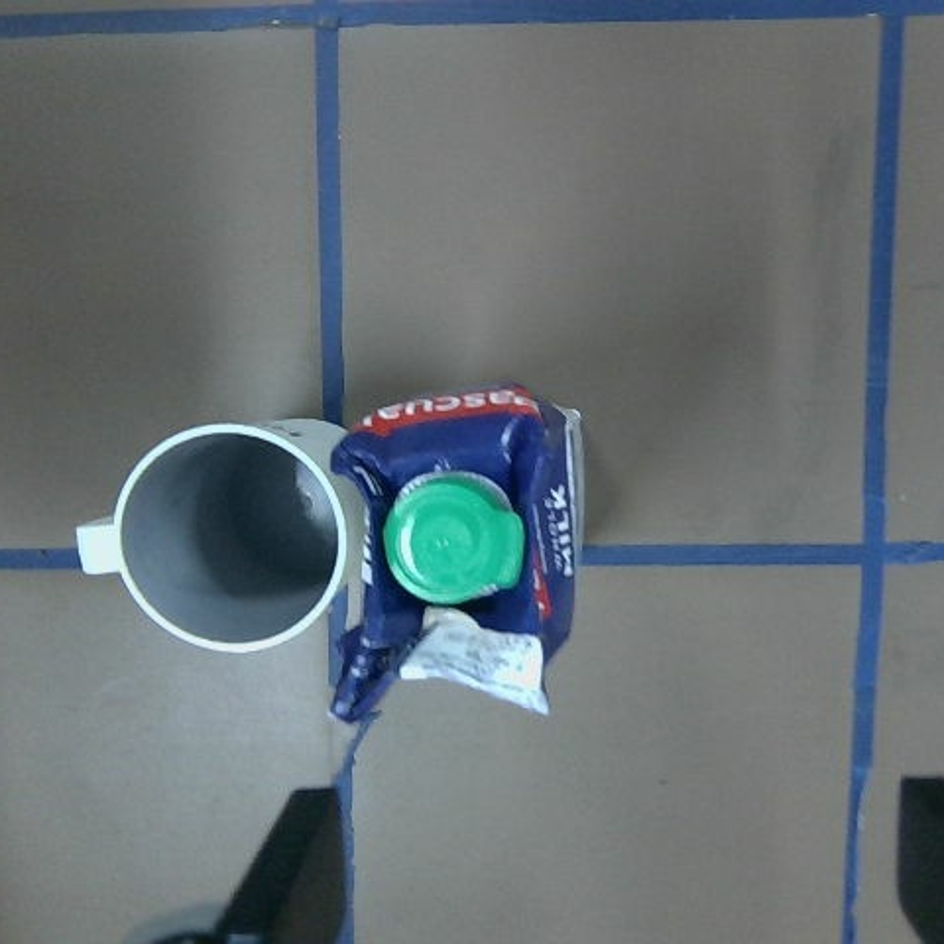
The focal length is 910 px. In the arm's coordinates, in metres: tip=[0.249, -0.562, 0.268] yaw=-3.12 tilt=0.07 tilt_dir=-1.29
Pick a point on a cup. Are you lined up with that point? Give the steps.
Cup: pixel (231, 535)
Going straight down, the gripper lands at: (586, 575)
Gap right in the picture ≈ -0.159 m
Gap up in the picture ≈ 0.022 m
Picture right, in the arm's axes = (cos(yaw), sin(yaw)) = (cos(-3.12), sin(-3.12)) = (-1.000, -0.022)
Picture up, in the arm's axes = (-sin(yaw), cos(yaw)) = (0.022, -1.000)
Move = gap right × picture right + gap up × picture up = -0.159 × (-1.000, -0.022) + 0.022 × (0.022, -1.000) = (0.159, -0.019) m
New position = tip + move = (0.249, -0.562) + (0.159, -0.019) = (0.408, -0.581) m
Length of the move = √(0.159² + (-0.019)²) = 0.160 m
Lined up (within 0.02 m)? 0.160 ≥ 0.02, so no
